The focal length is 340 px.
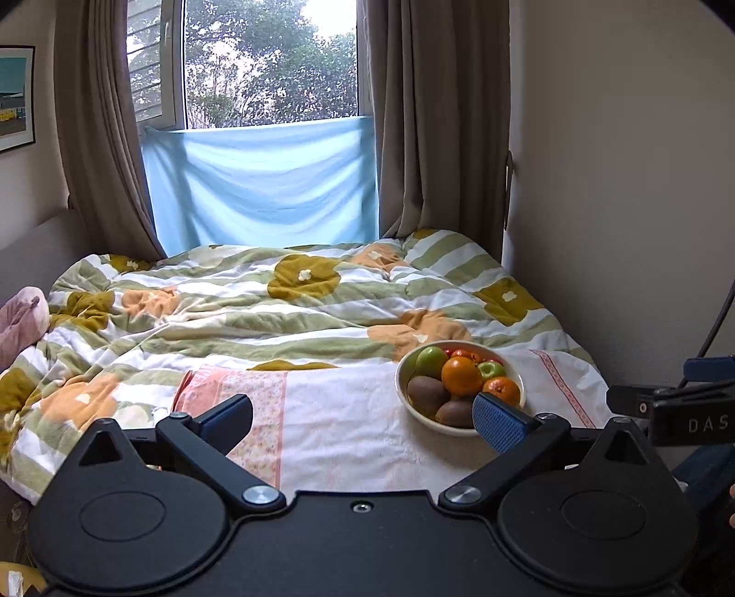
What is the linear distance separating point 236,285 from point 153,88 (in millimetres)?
1198

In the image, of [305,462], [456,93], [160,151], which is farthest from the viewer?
[160,151]

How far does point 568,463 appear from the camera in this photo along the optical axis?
85 mm

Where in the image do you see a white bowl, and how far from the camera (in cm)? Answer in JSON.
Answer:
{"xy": [403, 400], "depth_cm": 45.6}

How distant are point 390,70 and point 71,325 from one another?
1497mm

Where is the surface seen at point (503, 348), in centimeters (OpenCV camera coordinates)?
(37.8, 8.0, 85.9)

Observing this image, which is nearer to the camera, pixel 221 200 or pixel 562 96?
pixel 562 96

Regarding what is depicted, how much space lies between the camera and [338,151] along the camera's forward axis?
149.4 cm

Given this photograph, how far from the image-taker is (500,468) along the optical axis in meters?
0.070

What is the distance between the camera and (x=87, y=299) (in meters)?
0.964

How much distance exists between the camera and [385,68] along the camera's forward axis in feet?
3.663

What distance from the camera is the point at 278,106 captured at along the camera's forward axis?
136.5cm

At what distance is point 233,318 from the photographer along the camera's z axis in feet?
3.232

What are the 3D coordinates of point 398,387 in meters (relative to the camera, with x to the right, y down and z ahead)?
(0.051, 0.098, 0.482)

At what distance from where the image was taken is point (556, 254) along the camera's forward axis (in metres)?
1.170

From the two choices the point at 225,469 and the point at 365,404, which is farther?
the point at 365,404

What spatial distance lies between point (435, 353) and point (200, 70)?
1689 mm

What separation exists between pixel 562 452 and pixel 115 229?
6.018ft
